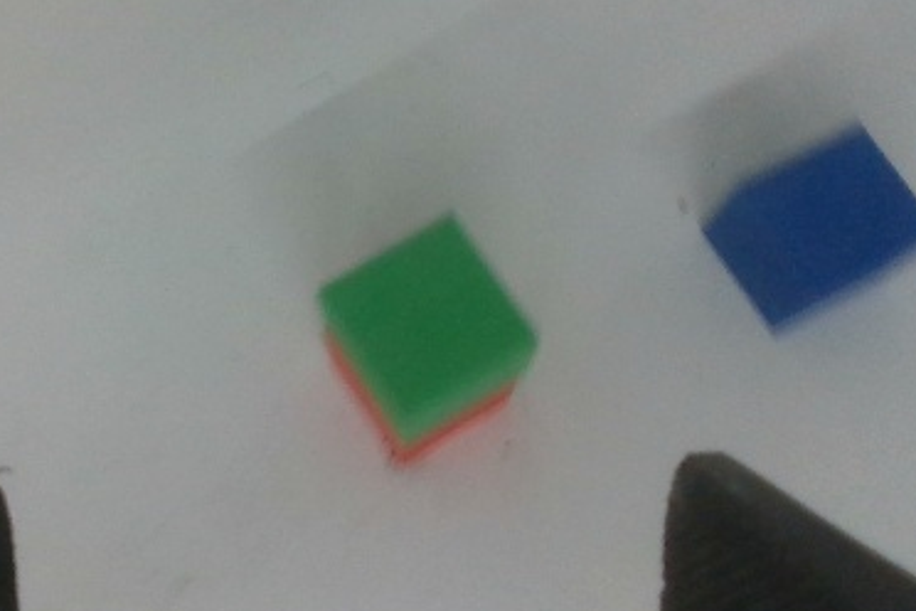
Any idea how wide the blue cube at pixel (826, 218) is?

Roughly 66 millimetres.

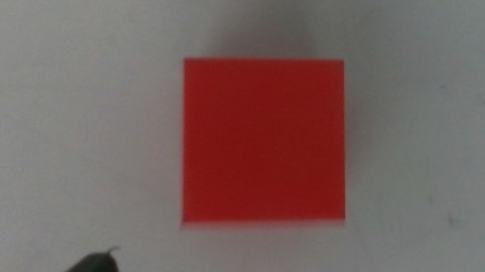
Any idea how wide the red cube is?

Roughly 50 millimetres.

